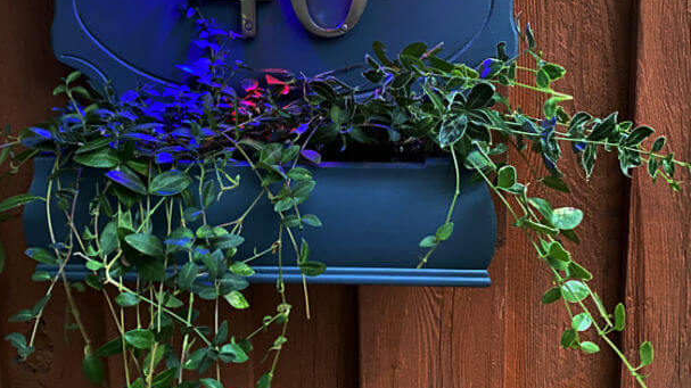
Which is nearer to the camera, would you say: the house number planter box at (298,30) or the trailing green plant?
When the house number planter box at (298,30) and the trailing green plant are compared by distance to the camera, the closer is the trailing green plant.
